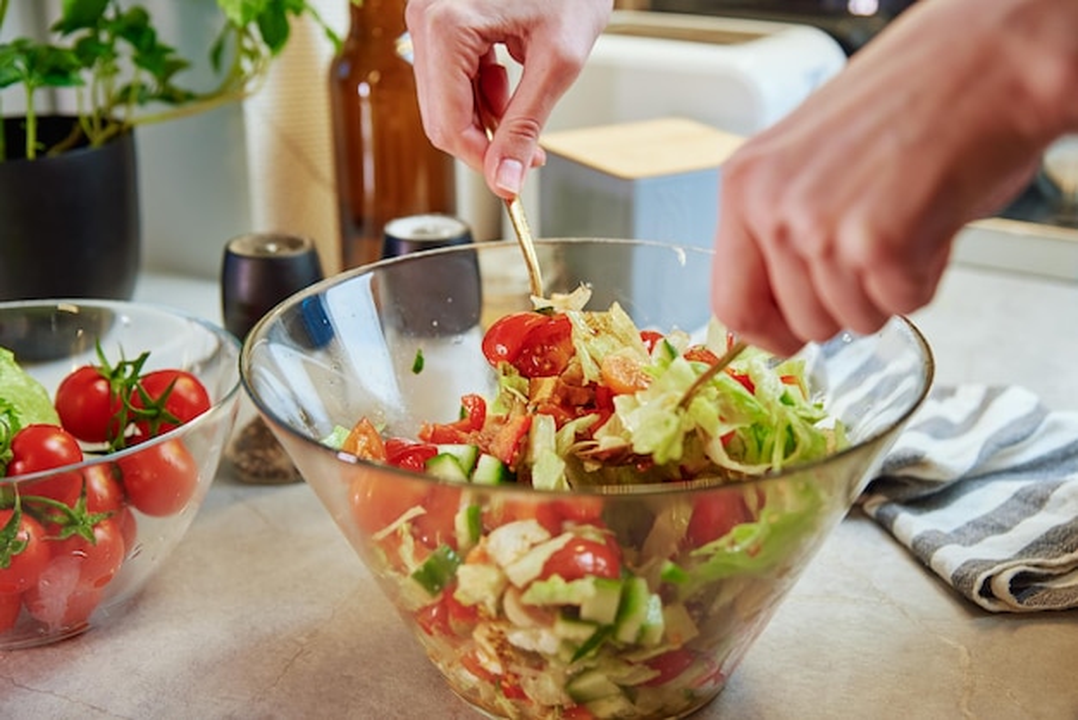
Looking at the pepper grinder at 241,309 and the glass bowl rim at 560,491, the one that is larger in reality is the glass bowl rim.
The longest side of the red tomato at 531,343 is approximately 4.0 centimeters.
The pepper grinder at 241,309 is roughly 5.5 centimeters across.
